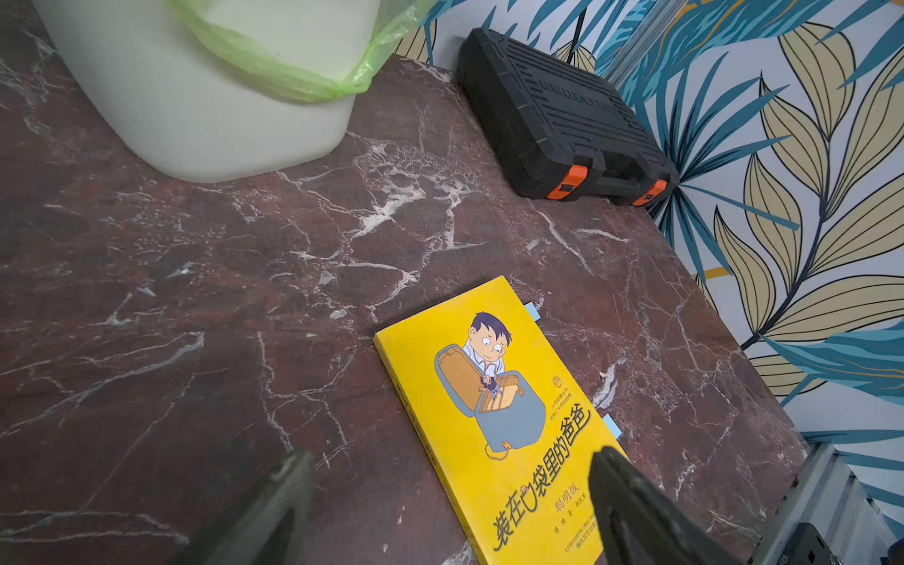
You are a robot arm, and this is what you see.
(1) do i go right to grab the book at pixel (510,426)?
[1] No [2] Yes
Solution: [2]
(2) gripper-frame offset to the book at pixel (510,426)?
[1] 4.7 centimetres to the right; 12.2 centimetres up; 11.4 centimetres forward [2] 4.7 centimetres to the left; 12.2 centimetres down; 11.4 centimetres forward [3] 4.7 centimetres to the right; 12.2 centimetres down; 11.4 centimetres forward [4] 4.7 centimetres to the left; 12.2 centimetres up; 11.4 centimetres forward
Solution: [3]
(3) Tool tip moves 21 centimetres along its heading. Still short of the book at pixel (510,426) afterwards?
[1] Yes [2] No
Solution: [2]
